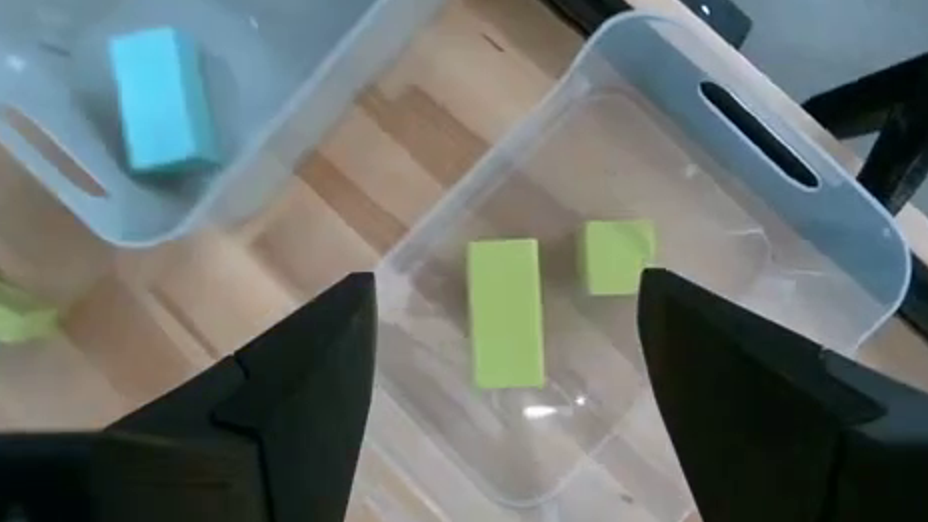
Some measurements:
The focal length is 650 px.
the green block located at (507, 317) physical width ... 3 centimeters
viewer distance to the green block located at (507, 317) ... 27 centimeters
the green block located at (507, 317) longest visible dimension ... 6 centimeters
